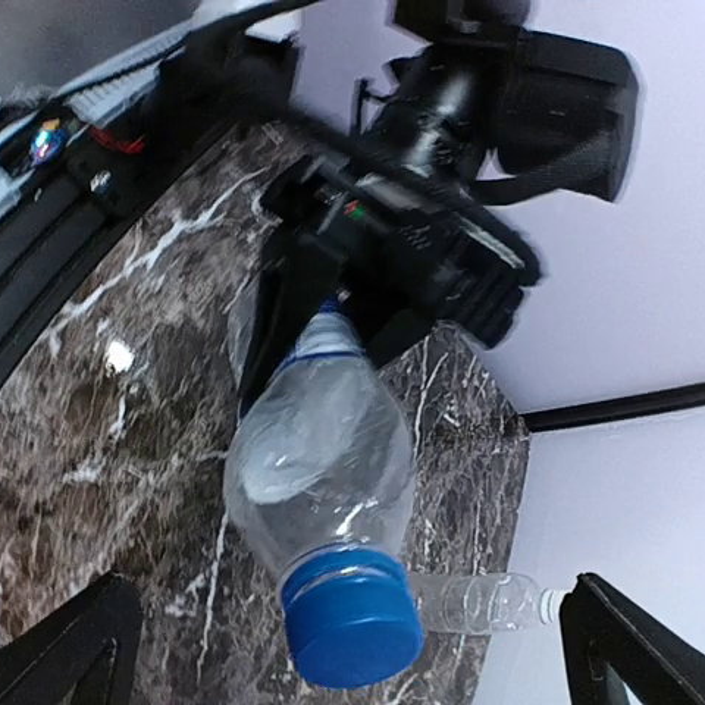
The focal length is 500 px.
Is the bottle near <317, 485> offset from the gripper's forward axis by more than 20mm? Yes or no?
no
Should the blue cap near <351, 616> go down or up in the frame in order to reach the bottle?
up
